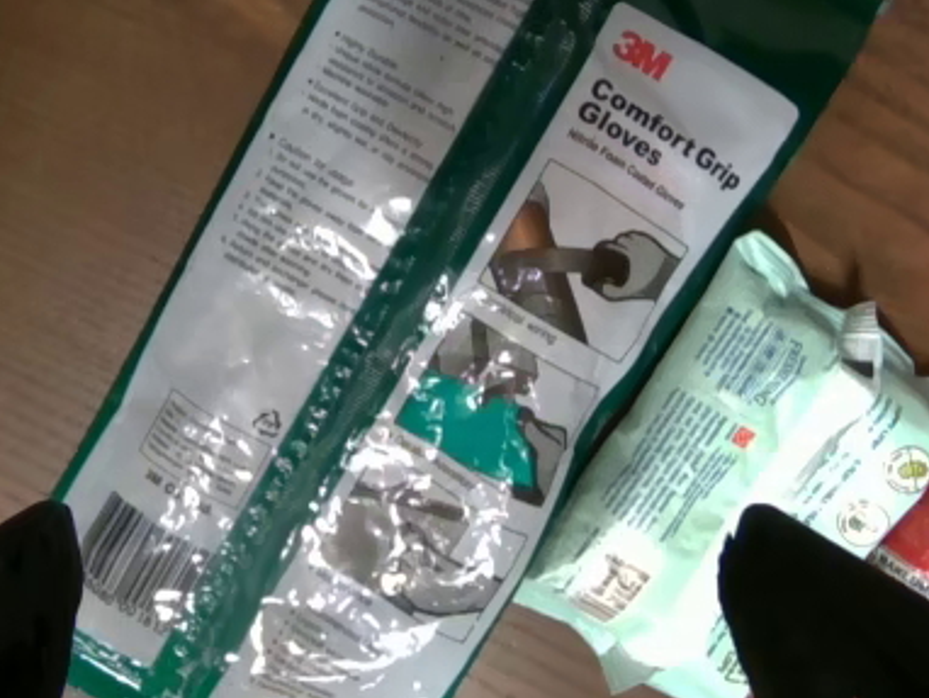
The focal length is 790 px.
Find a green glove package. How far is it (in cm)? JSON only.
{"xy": [580, 37], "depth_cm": 21.1}
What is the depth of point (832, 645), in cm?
7.3
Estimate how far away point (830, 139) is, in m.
0.227
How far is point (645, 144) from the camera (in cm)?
21.3
